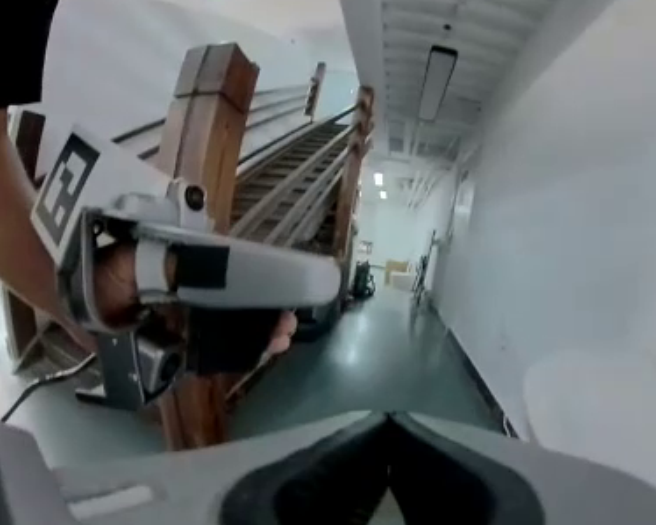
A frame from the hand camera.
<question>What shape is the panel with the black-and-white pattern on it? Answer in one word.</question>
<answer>Square</answer>
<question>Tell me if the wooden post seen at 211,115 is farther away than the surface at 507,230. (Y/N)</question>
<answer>N.</answer>
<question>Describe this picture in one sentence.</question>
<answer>A person's arm wearing a grey device with a black-and-white marker reaches out beside a wooden staircase, with a white-walled corridor stretching away to the right.</answer>
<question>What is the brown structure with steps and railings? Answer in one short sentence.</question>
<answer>It is a wooden staircase.</answer>
